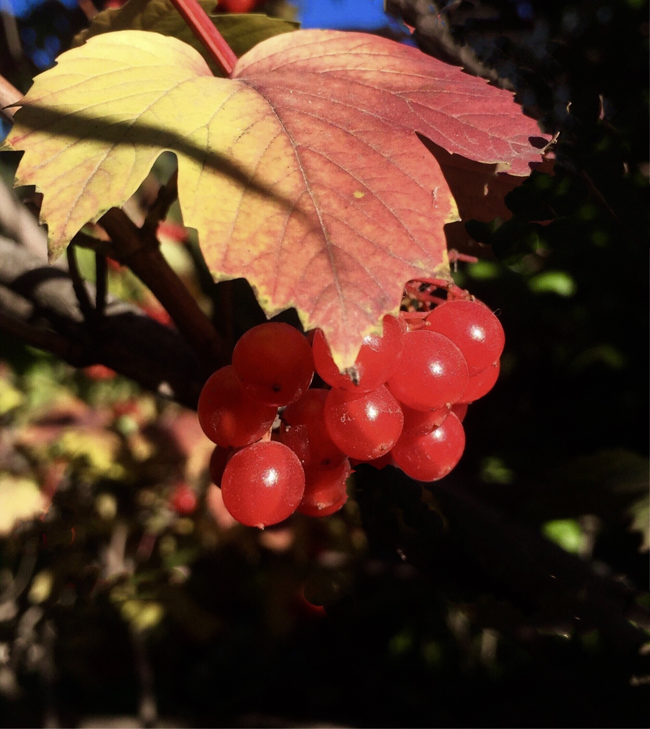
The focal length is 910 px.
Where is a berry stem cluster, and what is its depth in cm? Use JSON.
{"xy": [349, 406], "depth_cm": 9.8}
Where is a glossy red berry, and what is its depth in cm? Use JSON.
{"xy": [366, 361], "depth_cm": 9.5}
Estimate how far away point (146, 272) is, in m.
0.13
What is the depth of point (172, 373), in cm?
13.6
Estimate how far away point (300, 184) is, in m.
0.10
